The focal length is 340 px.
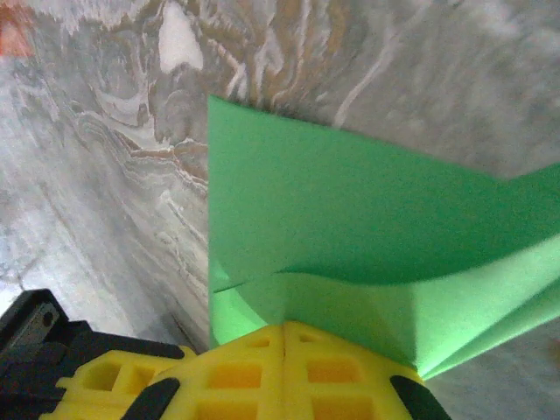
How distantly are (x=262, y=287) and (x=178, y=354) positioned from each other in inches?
2.24

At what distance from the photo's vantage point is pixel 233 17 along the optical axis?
77 millimetres

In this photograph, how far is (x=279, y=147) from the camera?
0.249 ft

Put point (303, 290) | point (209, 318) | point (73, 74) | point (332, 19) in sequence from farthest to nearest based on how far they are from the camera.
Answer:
point (73, 74) → point (209, 318) → point (303, 290) → point (332, 19)

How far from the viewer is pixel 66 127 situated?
0.178m

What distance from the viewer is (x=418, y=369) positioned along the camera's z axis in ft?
0.219

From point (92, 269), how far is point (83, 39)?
5.65 inches

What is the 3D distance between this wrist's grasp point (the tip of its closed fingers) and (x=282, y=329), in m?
0.010

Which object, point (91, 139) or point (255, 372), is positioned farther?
point (91, 139)

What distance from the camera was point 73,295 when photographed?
0.939ft

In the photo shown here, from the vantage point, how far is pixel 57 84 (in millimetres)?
170

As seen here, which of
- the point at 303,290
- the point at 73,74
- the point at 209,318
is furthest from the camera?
the point at 73,74

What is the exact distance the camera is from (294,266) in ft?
0.274

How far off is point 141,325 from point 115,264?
0.116 ft

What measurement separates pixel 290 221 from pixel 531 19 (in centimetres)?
5.5

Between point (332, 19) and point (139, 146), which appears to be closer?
point (332, 19)

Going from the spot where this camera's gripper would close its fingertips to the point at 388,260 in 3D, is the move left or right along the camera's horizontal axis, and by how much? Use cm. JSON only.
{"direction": "right", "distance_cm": 1.9}

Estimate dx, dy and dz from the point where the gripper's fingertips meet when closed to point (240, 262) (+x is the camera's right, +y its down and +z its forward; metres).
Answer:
(-0.013, -0.020, 0.006)

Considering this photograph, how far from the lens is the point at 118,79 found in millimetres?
123

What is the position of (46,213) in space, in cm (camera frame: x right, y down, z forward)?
(-18.7, 0.3, 27.0)

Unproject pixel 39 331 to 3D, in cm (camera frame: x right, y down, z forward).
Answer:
(-10.0, 5.0, 14.0)

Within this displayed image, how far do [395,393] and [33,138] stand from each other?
270mm

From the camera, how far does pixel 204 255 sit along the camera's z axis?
0.115m

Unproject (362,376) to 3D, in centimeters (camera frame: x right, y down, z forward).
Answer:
(1.6, 3.2, 6.5)

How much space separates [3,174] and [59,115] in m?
0.266

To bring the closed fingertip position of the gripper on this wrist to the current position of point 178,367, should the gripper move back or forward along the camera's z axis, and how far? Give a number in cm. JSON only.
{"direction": "back", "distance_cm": 2.5}

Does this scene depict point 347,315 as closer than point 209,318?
Yes
